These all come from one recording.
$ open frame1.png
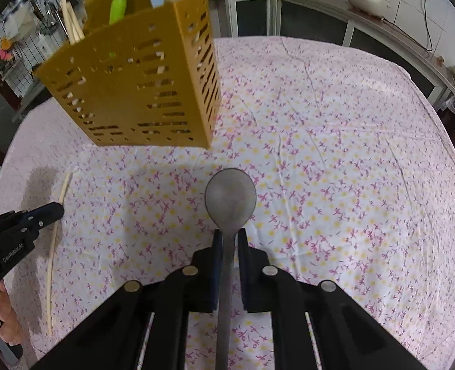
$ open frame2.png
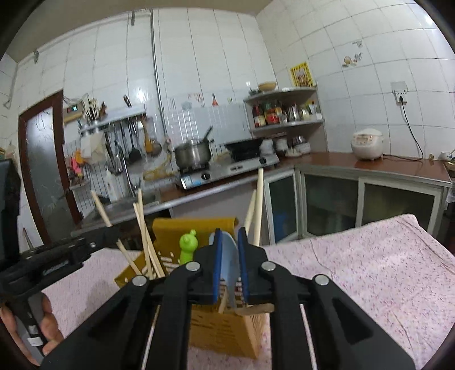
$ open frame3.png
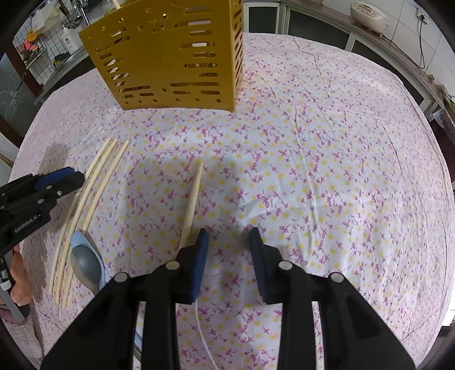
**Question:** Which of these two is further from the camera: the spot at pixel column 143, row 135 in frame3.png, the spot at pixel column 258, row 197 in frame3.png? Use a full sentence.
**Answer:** Of the spot at pixel column 143, row 135 in frame3.png and the spot at pixel column 258, row 197 in frame3.png, the one sitting further away is the spot at pixel column 143, row 135 in frame3.png.

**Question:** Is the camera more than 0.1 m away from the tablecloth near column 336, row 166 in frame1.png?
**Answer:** Yes.

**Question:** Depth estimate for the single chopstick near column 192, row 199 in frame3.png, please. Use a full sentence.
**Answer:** Relative to the camera, the single chopstick near column 192, row 199 in frame3.png sits at a depth of 0.137 m.

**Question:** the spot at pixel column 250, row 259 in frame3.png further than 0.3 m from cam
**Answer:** No.

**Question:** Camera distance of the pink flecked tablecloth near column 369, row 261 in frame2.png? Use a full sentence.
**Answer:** Measured from the camera, the pink flecked tablecloth near column 369, row 261 in frame2.png is 0.225 m away.

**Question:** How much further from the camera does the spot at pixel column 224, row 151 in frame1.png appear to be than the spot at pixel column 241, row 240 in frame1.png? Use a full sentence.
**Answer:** Along the optical axis, the spot at pixel column 224, row 151 in frame1.png is offset behind the spot at pixel column 241, row 240 in frame1.png by 0.061 m.

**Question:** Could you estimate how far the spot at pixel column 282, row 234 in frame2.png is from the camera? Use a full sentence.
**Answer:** The distance from the camera to the spot at pixel column 282, row 234 in frame2.png is 1.301 m.

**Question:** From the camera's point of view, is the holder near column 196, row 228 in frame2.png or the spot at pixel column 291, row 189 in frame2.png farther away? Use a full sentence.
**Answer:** From the camera's viewpoint, the farther of the spot at pixel column 291, row 189 in frame2.png and the holder near column 196, row 228 in frame2.png is the spot at pixel column 291, row 189 in frame2.png.

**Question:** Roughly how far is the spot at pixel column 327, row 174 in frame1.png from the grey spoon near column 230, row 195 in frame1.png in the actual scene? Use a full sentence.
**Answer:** Between the spot at pixel column 327, row 174 in frame1.png and the grey spoon near column 230, row 195 in frame1.png, the distance is 0.088 m.

